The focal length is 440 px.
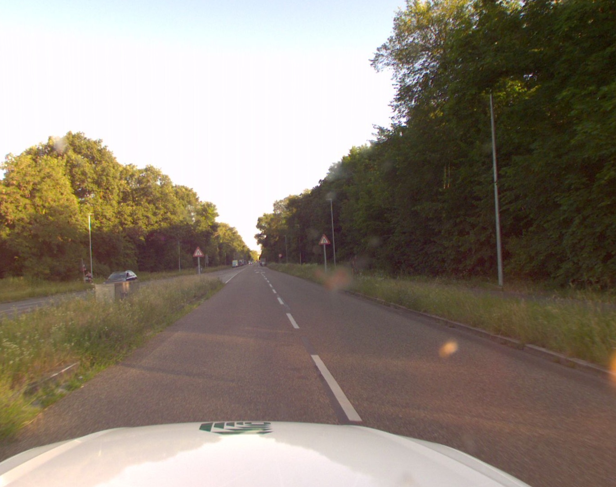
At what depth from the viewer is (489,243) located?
68.8 ft

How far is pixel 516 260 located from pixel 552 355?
39.5ft

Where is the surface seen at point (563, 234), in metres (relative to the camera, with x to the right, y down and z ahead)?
(8.70, -0.27, 17.22)

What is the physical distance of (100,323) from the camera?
6803mm

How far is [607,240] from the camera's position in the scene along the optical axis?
14384 millimetres

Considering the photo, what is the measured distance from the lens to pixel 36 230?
45183mm

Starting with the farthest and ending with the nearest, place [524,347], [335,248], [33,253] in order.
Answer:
1. [335,248]
2. [33,253]
3. [524,347]

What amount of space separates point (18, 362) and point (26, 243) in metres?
45.2

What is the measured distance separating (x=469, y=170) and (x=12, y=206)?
151 ft

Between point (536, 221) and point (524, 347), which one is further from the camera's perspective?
point (536, 221)

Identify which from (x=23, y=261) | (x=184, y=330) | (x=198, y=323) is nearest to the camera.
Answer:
(x=184, y=330)

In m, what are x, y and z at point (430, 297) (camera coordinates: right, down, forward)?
(3.22, 1.47, 12.71)

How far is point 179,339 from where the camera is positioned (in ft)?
27.5

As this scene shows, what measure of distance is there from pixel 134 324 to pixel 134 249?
61.9 m

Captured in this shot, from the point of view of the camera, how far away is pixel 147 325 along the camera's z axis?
8.28 meters

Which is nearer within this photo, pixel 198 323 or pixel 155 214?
pixel 198 323

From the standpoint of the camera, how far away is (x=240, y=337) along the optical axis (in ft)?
28.7

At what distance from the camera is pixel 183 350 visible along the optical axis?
7.47m

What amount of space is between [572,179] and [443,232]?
987 cm

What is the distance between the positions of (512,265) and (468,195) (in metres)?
5.30

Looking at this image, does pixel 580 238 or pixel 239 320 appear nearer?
pixel 239 320

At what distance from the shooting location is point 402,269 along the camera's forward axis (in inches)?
1180

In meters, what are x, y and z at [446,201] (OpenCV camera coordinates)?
(7.03, -2.17, 24.96)
